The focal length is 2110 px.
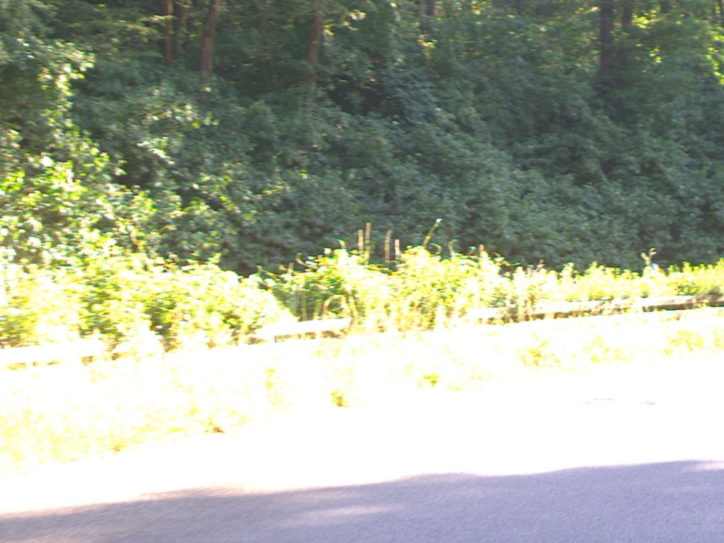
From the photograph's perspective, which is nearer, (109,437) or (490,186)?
(109,437)

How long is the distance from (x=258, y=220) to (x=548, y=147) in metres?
11.0

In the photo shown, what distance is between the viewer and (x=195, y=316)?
17.9m

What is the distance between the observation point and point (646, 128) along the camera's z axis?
50.6 metres

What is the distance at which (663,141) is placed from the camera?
49.3 meters

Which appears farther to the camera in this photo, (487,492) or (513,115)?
(513,115)

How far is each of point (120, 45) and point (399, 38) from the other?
26.4 feet

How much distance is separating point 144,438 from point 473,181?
30153mm

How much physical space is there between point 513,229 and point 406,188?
7.91 ft

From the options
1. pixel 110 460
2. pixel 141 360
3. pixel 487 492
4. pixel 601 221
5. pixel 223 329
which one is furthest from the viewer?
pixel 601 221

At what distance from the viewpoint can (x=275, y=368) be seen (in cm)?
1844

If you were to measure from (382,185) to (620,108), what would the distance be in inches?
393

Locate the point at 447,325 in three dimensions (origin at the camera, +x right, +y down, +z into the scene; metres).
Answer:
(0.92, 0.57, 22.68)

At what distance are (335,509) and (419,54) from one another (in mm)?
33547

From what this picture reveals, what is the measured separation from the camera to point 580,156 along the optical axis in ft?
160

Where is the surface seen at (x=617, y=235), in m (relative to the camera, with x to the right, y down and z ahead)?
(5.62, -0.78, 46.44)

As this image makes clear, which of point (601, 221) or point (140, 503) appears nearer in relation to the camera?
point (140, 503)

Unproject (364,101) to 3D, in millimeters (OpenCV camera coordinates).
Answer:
(52, -3891, 48778)

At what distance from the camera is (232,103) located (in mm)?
42375

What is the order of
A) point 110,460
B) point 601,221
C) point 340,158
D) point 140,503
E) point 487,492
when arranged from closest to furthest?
point 140,503 < point 487,492 < point 110,460 < point 340,158 < point 601,221

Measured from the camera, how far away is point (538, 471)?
14.7 m

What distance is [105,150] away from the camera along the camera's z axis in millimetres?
34820

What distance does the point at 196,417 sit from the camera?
1617 centimetres
